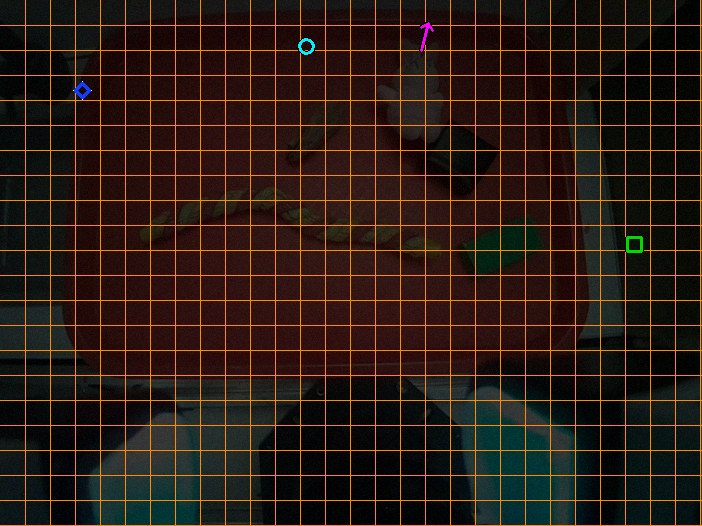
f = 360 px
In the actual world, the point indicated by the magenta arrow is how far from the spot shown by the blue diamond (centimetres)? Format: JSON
{"answer_cm": 30.3}

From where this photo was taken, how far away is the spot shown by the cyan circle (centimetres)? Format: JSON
{"answer_cm": 30.8}

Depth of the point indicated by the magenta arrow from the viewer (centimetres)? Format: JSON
{"answer_cm": 30.2}

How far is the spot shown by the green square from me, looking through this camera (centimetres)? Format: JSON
{"answer_cm": 29.3}

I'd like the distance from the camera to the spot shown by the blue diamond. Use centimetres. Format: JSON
{"answer_cm": 28.9}

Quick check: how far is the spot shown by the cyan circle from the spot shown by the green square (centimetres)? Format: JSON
{"answer_cm": 33.2}

